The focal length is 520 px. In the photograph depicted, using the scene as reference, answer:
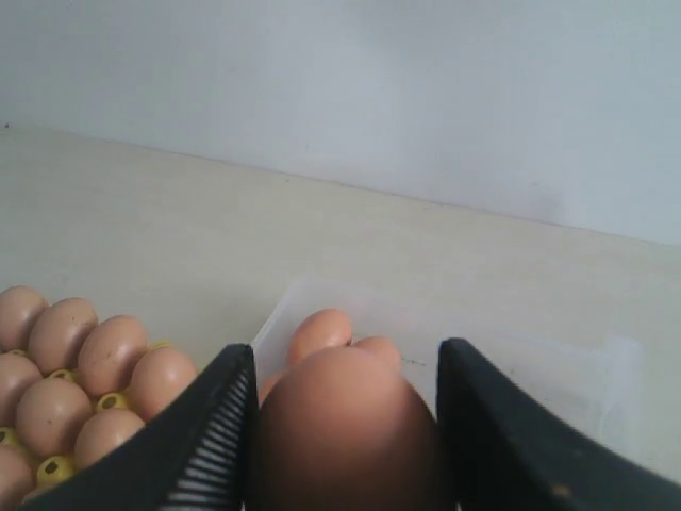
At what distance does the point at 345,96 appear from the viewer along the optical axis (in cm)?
53.4

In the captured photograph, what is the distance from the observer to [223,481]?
0.301 ft

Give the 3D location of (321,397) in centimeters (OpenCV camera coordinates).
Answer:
(-0.3, 3.0, 9.6)

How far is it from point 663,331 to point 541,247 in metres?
0.13

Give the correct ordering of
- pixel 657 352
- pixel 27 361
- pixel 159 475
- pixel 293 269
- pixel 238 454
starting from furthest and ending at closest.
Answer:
pixel 293 269, pixel 657 352, pixel 27 361, pixel 238 454, pixel 159 475

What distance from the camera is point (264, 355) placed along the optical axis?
1.407ft

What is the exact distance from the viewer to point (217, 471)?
88 mm

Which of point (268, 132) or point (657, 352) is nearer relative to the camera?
point (657, 352)

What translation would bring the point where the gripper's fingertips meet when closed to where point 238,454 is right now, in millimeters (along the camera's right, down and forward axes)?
(-21, 9, -18)

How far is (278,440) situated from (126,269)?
46.5cm

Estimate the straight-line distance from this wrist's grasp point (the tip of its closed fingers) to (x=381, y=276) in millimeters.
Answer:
375

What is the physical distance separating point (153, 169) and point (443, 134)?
35.6 cm

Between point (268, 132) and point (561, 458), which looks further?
point (268, 132)

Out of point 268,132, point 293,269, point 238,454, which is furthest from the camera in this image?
point 268,132

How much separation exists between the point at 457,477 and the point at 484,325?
354mm

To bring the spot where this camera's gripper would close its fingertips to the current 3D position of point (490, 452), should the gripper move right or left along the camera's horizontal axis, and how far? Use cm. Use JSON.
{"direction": "right", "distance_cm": 2.3}

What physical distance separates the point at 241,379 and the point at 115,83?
0.63 meters

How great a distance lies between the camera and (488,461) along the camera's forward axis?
0.09 meters

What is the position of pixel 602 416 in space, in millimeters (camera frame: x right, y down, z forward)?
(187, 129, 374)

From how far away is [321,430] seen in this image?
0.09 meters

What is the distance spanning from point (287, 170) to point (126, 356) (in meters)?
0.33

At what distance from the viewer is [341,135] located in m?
0.57

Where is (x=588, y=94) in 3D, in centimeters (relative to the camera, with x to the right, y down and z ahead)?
(21.3, -11.9, 44.9)

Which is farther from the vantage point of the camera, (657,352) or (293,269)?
(293,269)

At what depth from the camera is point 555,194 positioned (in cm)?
51.7

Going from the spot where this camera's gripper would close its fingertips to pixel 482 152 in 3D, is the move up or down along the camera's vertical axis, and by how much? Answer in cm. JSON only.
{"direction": "up", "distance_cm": 11.4}

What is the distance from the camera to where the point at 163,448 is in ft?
0.25
